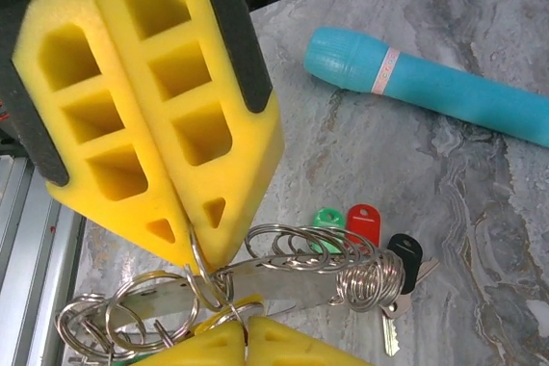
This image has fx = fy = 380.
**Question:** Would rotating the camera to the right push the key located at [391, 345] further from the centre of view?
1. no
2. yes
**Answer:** 1. no

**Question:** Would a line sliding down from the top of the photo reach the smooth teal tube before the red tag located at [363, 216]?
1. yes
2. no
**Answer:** 1. yes

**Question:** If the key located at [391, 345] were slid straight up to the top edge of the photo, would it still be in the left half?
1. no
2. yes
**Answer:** 1. no

